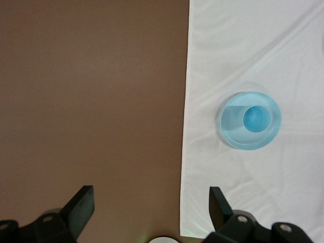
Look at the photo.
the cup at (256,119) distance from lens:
0.585 m.
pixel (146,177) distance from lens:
0.668 m.
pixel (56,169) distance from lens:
0.680 m.
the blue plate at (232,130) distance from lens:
0.617 m.
